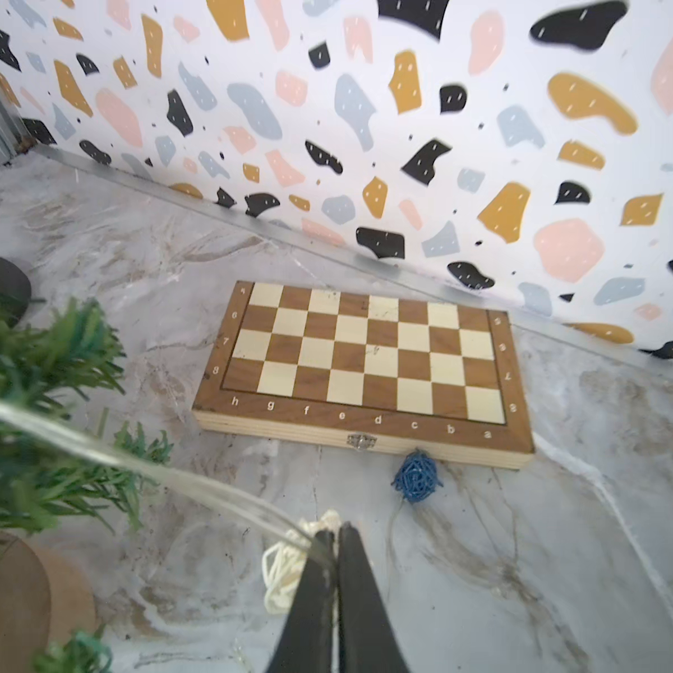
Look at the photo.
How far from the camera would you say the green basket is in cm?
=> This photo doesn't show any green basket.
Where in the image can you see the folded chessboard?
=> x=365, y=368
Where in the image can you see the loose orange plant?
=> I'd need a view that shows the loose orange plant, and this one doesn't.
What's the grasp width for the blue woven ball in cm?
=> about 3 cm
